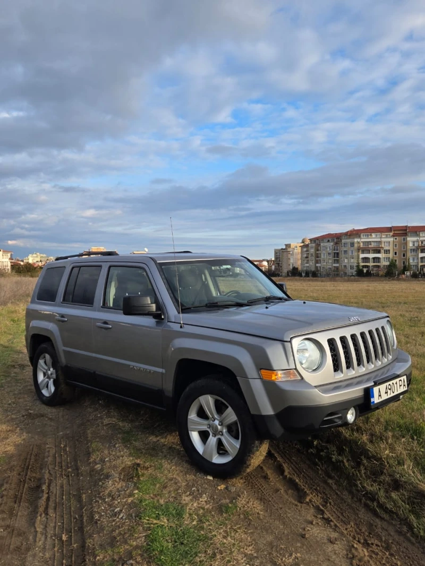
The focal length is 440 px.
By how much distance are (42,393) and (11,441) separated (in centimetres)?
136

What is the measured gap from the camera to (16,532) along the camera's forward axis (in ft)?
9.95

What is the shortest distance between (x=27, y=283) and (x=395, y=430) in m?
28.1

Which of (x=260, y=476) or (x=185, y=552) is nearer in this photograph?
(x=185, y=552)

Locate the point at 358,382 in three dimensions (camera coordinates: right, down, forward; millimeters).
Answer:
(1130, 768, 3406)

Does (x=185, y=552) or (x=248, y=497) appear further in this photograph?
(x=248, y=497)

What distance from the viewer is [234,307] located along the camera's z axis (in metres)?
4.23

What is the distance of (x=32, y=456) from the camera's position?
14.0 feet

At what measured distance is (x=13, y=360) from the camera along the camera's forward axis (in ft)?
29.6

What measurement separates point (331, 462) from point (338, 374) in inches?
38.8

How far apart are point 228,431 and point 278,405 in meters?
0.64

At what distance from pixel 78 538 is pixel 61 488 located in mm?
789

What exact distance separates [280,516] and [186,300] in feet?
6.55

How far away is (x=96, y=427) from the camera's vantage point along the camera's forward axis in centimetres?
498

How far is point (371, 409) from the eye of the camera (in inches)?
134

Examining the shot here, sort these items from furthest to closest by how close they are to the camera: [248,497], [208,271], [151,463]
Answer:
1. [208,271]
2. [151,463]
3. [248,497]

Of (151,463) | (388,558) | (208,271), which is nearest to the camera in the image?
(388,558)

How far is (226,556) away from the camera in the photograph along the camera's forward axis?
2629mm

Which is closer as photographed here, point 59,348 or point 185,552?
point 185,552

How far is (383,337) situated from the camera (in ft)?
12.9

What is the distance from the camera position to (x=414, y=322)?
41.0ft

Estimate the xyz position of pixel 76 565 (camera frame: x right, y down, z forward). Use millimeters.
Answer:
(-817, 1695, 2635)

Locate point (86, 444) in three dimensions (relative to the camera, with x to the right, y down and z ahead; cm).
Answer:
(-128, 165, 449)
